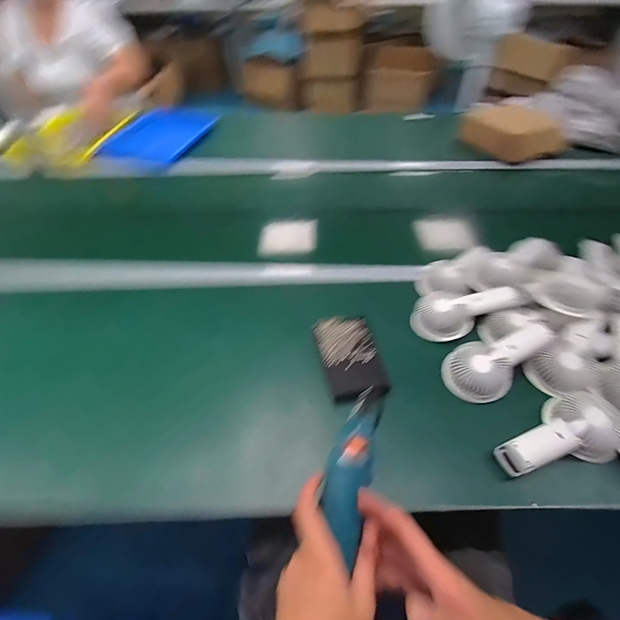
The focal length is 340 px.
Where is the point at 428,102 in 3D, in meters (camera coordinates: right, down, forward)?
(0.714, -1.252, 2.051)

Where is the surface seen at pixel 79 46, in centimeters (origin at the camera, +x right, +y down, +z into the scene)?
(-89.8, -102.4, 132.2)

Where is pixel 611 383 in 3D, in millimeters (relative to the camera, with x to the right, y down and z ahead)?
(436, 106, 491)

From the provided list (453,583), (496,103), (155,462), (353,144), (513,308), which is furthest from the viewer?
(496,103)

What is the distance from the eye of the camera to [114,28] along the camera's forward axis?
50.43 inches

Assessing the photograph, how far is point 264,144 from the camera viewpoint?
174.4cm

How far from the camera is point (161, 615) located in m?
0.83

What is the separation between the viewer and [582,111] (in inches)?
46.77

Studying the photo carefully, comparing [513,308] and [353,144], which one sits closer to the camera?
[513,308]

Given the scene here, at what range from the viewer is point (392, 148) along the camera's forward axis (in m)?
1.50

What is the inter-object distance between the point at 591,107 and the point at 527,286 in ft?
3.18

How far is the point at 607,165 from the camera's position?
1107 mm

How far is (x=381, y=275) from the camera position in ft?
2.38

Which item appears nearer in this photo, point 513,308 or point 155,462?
point 513,308

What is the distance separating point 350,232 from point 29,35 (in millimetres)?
1443

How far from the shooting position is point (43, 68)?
4.459ft

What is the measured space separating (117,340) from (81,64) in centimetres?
137.2

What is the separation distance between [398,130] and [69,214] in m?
1.22

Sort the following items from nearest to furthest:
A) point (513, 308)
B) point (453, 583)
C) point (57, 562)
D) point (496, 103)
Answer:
point (453, 583)
point (513, 308)
point (57, 562)
point (496, 103)

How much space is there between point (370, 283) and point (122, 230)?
2.362 feet

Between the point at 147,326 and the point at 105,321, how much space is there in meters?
0.07

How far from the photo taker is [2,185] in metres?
0.87

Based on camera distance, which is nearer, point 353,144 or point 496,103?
point 353,144
